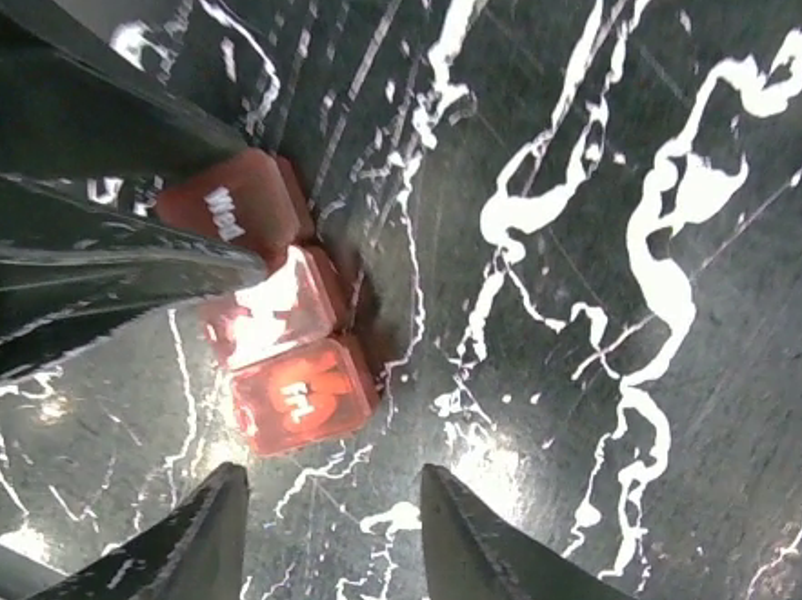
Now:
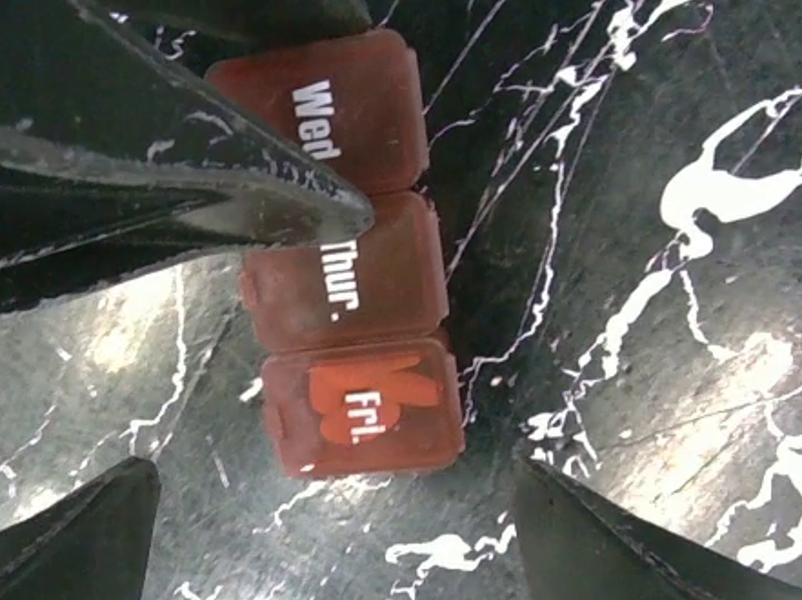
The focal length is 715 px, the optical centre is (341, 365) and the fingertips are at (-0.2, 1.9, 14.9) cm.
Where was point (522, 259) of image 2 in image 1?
[399, 286]
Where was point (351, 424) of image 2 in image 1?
[290, 409]
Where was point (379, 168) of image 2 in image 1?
[269, 236]
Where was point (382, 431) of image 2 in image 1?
[313, 411]
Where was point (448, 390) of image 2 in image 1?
[354, 376]
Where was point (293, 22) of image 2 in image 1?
[196, 159]
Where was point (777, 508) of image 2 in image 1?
[635, 434]
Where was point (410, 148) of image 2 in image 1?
[285, 220]
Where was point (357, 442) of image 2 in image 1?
[298, 422]
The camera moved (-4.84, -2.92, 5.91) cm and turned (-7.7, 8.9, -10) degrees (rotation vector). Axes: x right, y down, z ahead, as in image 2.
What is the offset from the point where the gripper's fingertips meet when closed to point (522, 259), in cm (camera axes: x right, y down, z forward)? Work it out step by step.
Match in image 1: (399, 286)
Lens distortion: small
Corrected for the turn = (399, 286) rotated by (7.7, -8.9, 10) degrees = (310, 189)
Parallax in x = 310 - 522 = -212 px
Pixels from centre = 310 - 341 = -31 px
Depth = (focal length * move right - pixels from centre * move ahead) / parallax = (715 * (-4.84) - (-31) * 5.91) / (-212) = (-3460.6 - (-183.21)) / (-212) = -3277.39 / (-212) = 15.5 cm
Right of the camera = (x - centre x) * depth / focal length = (522 - 341) * 15.5 / 715 = 3.9 cm
Down from the camera = (y - centre y) * depth / focal length = (259 - 365) * 15.5 / 715 = -2.3 cm
Offset = (right, down, depth) - fingertips = (3.9, -2.3, 15.5) - (-0.2, 1.9, 14.9) = (4.1, -4.2, 0.6) cm
Between the fingers? no
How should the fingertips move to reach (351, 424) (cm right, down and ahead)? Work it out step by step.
Match in image 1: (290, 409)
Lens distortion: small
Corrected for the turn = (290, 409) rotated by (7.7, -8.9, 10) degrees = (178, 293)
Parallax in x = 178 - 351 = -173 px
Pixels from centre = 178 - 341 = -163 px
Depth = (focal length * move right - pixels from centre * move ahead) / parallax = (715 * (-4.84) - (-163) * 5.91) / (-173) = (-3460.6 - (-963.33)) / (-173) = -2497.27 / (-173) = 14.4 cm
Right of the camera = (x - centre x) * depth / focal length = (351 - 341) * 14.4 / 715 = 0.2 cm
Down from the camera = (y - centre y) * depth / focal length = (424 - 365) * 14.4 / 715 = 1.2 cm
Offset = (right, down, depth) - fingertips = (0.2, 1.2, 14.4) - (-0.2, 1.9, 14.9) = (0.4, -0.7, -0.5) cm
Between the fingers? yes
